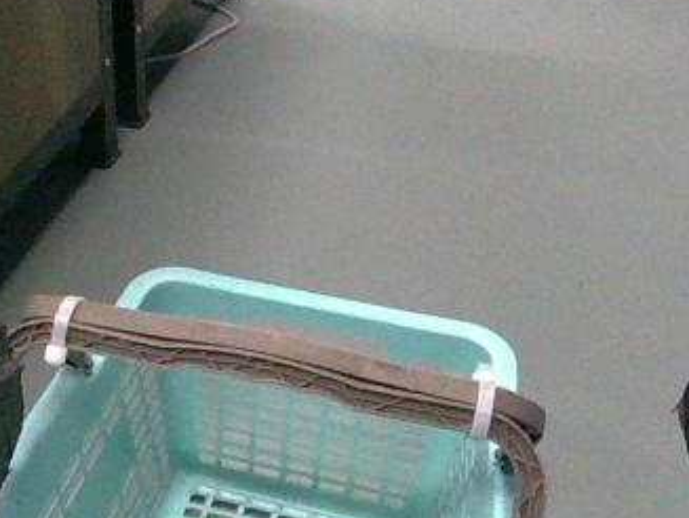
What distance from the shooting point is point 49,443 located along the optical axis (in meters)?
0.49

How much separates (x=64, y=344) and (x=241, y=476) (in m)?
0.31

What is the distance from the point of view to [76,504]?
0.53 m

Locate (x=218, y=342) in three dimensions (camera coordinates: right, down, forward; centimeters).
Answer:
(-6.3, 4.0, 41.7)

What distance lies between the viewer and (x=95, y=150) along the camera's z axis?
1085mm

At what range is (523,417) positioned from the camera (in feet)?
1.34

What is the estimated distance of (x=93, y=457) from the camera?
55.2cm

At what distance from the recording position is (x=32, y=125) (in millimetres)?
846

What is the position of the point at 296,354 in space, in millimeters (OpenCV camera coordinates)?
(-24, 46, 412)

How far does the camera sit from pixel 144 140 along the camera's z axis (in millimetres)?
1179

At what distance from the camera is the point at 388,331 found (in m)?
0.60

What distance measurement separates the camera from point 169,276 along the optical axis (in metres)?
0.60

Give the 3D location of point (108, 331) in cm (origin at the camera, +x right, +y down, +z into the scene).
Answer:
(-11.9, 3.6, 42.1)
